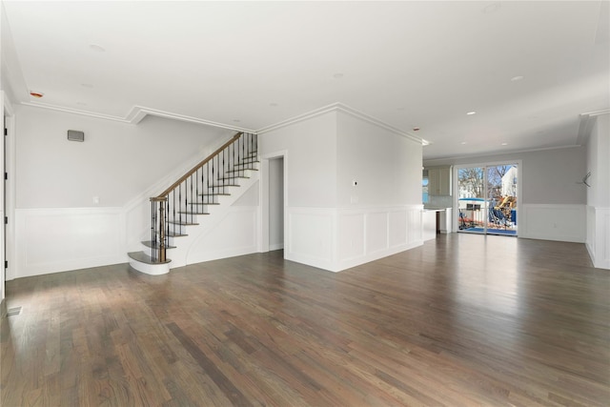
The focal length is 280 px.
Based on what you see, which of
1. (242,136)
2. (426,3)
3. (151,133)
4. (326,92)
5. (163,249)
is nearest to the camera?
(426,3)

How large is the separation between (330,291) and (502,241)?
6571mm

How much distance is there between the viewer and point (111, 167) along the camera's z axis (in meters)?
5.10

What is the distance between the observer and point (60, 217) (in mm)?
4594

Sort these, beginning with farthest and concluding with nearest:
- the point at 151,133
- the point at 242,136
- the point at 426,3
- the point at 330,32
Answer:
the point at 242,136
the point at 151,133
the point at 330,32
the point at 426,3

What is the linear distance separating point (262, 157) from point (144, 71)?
2951mm

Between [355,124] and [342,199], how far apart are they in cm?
139

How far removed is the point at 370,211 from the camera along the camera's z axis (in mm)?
5281

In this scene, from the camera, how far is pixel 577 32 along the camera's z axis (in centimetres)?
247

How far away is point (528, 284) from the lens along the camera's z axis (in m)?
3.82

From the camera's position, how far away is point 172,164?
5.85 meters

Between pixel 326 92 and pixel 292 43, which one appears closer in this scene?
pixel 292 43

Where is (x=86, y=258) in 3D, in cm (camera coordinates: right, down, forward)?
(-380, 96, 479)

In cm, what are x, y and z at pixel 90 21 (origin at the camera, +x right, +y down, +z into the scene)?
(-180, -153, 230)

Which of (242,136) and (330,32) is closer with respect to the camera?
(330,32)

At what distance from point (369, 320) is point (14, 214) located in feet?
17.6

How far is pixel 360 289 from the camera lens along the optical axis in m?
3.67

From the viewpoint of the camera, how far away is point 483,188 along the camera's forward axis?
919 cm

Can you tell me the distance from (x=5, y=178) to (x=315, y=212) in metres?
4.68

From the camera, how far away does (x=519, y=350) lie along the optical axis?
218 centimetres

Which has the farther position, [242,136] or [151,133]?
[242,136]

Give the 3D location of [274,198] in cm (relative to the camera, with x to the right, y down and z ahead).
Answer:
(-73, -11, 647)

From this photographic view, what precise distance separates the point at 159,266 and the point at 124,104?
8.52 ft
